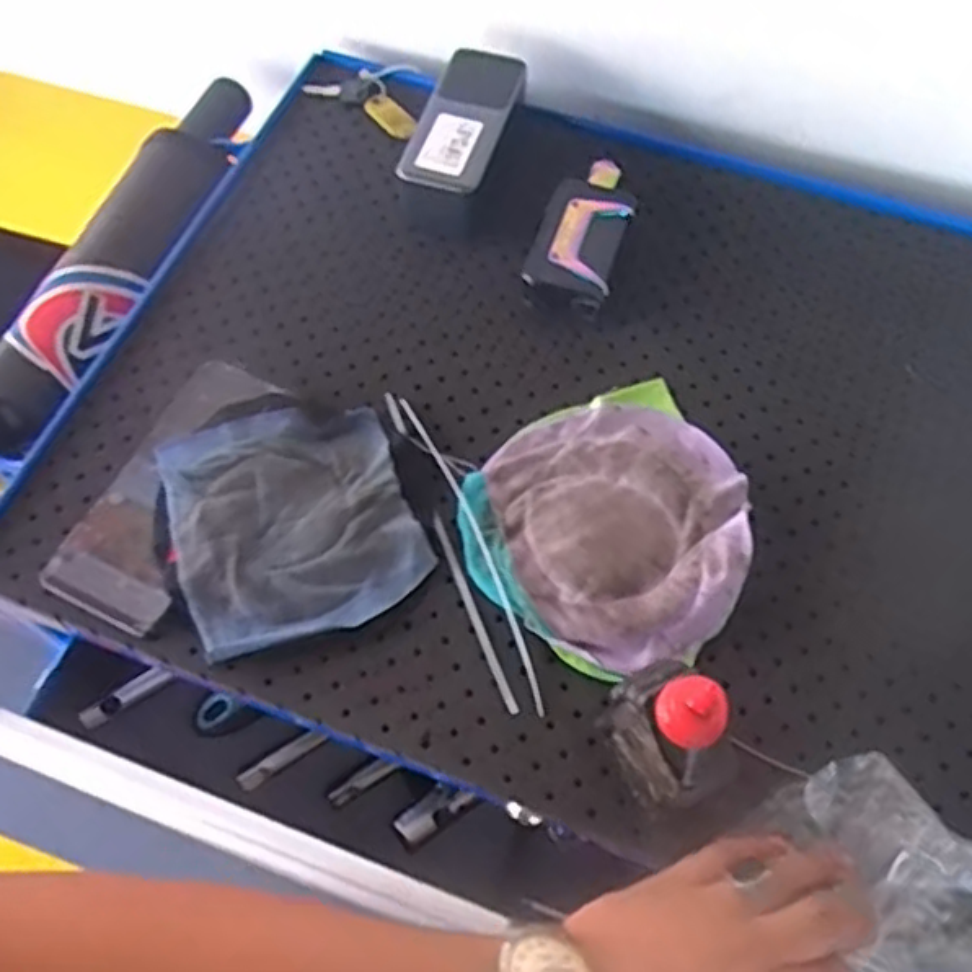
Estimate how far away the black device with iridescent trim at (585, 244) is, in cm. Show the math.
Opposite edges: (606, 158), (559, 299)
Real size across the line of sight: about 9.7 cm
Size in pixels = sqrt((606 - 559)^2 + (299 - 158)^2) = 149 px
Focal length: about 940 px
Depth = focal length * real size / size in pixels = 940 * 9.7 / 149 = 61.2 cm
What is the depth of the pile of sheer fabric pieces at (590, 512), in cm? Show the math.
Opposite edges: (578, 406), (689, 665)
Real size across the line of sight: about 15.6 cm
Size in pixels = sqrt((689 - 578)^2 + (665 - 406)^2) = 282 px
Depth = focal length * real size / size in pixels = 940 * 15.6 / 282 = 52.0 cm
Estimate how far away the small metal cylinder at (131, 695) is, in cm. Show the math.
Opposite edges: (81, 724), (167, 671)
Real size across the line of sight: about 6.2 cm
Size in pixels = sqrt((167 - 81)^2 + (724 - 671)^2) = 101 px
Depth = focal length * real size / size in pixels = 940 * 6.2 / 101 = 57.7 cm
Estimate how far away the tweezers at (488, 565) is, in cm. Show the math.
Opposite edges: (387, 392), (545, 713)
Real size across the line of sight: about 20.1 cm
Size in pixels = sqrt((545 - 387)^2 + (713 - 392)^2) = 358 px
Depth = focal length * real size / size in pixels = 940 * 20.1 / 358 = 52.8 cm
